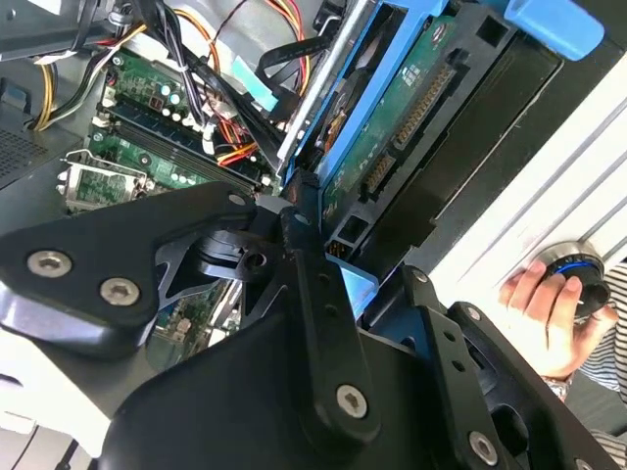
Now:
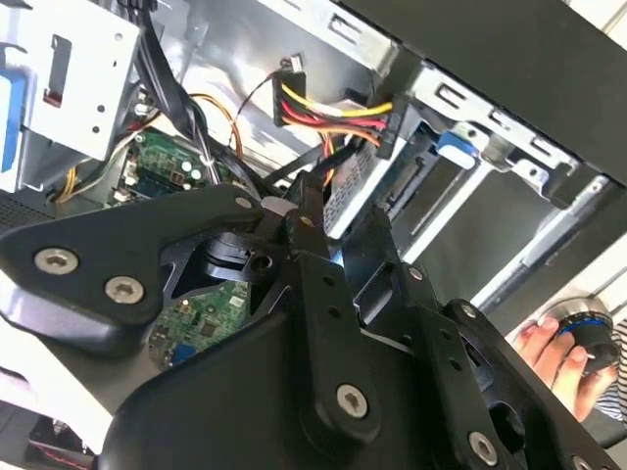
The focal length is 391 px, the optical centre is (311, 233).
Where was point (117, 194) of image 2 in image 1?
[95, 119]
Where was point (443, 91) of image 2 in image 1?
out of view
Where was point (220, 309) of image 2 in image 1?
hidden
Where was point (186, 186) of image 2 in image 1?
[165, 112]
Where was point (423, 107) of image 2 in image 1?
out of view
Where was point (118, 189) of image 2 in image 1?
[96, 114]
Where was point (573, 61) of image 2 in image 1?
out of view
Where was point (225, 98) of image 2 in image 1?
[204, 19]
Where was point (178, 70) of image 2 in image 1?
out of view
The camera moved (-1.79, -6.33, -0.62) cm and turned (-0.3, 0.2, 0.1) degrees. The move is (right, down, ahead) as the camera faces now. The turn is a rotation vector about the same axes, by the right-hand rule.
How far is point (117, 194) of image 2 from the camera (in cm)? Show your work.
Match in image 1: (95, 119)
Lens distortion: small
Corrected for the turn = (95, 119) rotated by (0.3, -0.2, -0.1) degrees = (93, 117)
Parallax in y = 117 - 194 = -77 px
Pixels from centre = 117 - 233 = -116 px
Depth = (focal length * move down - pixels from centre * move ahead) / parallax = (391 * (-6.33) - (-116) * (-0.62)) / (-77) = (-2475.03 - 71.92) / (-77) = -2546.95 / (-77) = 33.1 cm
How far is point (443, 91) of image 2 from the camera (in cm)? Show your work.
Match in image 1: out of view, so can't triangulate
Depth ≈ 14.6 cm
